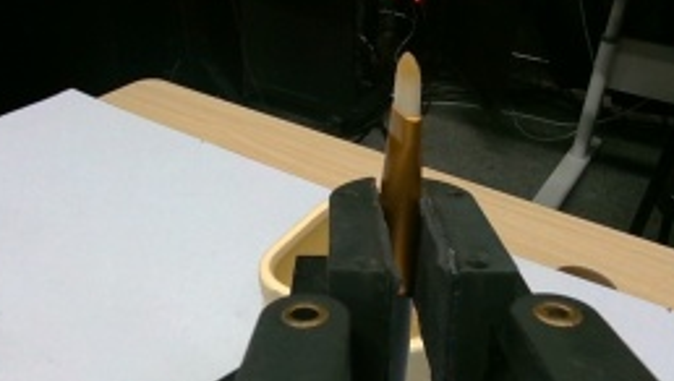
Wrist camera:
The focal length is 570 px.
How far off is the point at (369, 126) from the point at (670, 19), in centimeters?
90.5
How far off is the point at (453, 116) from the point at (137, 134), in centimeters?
155.3
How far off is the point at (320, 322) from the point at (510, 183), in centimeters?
163.7
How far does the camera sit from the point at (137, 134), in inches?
21.6
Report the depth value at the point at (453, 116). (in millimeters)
1967
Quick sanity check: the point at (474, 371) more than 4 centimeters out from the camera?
yes
